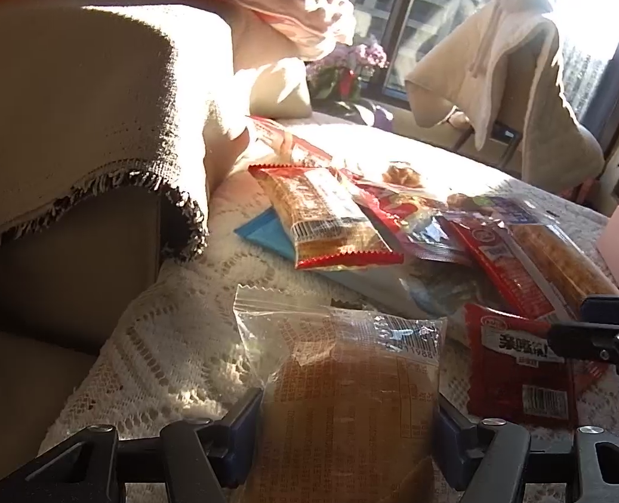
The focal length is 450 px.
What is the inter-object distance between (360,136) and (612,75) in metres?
2.474

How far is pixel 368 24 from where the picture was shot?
226.1cm

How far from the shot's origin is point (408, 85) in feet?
6.140

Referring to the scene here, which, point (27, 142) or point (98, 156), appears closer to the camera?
point (98, 156)

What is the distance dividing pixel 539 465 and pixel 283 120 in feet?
1.320

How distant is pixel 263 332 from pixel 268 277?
8.5 centimetres

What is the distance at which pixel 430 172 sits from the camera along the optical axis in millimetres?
419

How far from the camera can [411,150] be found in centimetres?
45.6

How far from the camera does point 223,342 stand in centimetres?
18.2

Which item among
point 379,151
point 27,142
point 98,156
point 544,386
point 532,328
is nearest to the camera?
point 98,156

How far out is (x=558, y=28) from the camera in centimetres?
117.3

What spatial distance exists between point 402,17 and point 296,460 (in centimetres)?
223.4

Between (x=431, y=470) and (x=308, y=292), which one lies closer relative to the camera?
(x=431, y=470)

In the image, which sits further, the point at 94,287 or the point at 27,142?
the point at 94,287

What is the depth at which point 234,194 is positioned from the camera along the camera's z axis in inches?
11.18

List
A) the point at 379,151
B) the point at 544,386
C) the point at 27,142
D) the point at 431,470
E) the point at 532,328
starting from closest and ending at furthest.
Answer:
the point at 431,470 → the point at 27,142 → the point at 544,386 → the point at 532,328 → the point at 379,151

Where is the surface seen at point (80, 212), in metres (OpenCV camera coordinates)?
(-0.112, -0.021, 0.197)

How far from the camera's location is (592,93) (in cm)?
214.8

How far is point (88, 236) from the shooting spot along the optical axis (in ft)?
0.672

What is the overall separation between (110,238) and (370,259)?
0.129m

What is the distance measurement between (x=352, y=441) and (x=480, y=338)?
11.7cm

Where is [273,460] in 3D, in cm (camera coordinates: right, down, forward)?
(-1.1, 5.7, 11.3)

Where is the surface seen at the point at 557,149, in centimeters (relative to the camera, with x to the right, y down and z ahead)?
(90.9, -40.0, 145.1)
